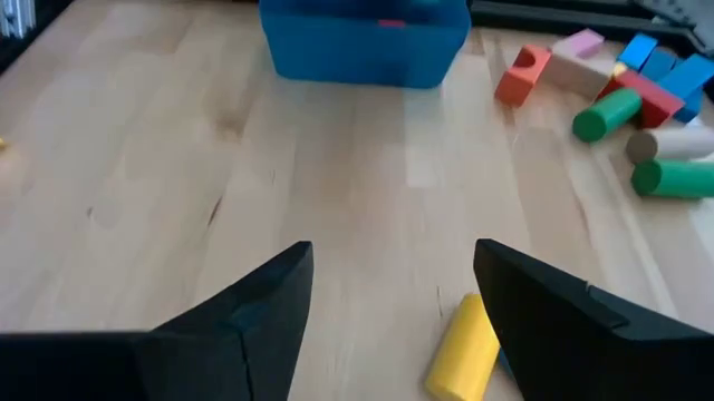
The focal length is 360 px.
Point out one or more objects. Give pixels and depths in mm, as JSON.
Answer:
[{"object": "yellow cylinder block", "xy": [462, 351], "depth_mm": 197}]

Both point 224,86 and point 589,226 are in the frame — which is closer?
point 589,226

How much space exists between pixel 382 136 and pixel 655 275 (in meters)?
0.234

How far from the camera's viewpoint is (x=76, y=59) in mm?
353

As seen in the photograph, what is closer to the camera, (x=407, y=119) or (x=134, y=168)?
(x=134, y=168)

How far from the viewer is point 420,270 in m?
0.252

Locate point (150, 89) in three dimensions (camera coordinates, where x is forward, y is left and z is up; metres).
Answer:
(0.336, 0.192, 0.101)

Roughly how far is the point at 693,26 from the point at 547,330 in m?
0.557

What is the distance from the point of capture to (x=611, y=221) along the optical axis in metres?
0.288

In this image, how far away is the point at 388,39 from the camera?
311 mm

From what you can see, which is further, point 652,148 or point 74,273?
point 652,148

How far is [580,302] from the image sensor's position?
0.066 meters

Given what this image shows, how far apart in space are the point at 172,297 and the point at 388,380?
144 mm

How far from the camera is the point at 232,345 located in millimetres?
55

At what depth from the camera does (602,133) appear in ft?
1.047

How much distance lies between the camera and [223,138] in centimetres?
30.8

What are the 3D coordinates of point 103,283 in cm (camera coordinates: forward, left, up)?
(23.1, 16.3, -5.6)

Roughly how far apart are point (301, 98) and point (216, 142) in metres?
0.090
